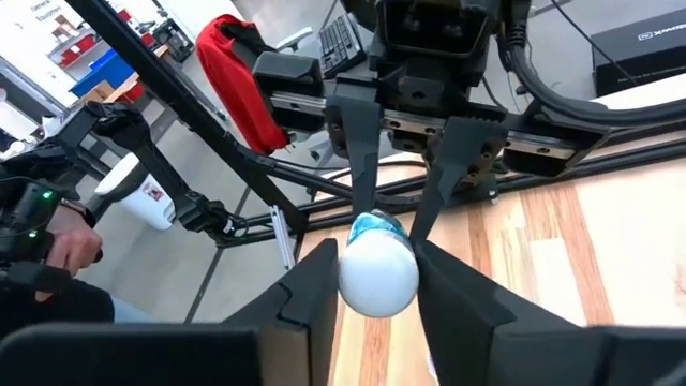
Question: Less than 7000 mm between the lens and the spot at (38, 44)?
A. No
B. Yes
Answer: B

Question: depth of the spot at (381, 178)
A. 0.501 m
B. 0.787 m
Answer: B

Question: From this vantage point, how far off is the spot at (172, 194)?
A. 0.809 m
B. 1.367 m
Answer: A

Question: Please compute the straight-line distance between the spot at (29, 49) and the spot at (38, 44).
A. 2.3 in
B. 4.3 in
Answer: B

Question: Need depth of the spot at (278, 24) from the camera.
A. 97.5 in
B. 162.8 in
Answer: B

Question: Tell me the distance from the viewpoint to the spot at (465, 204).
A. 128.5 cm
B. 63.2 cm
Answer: B

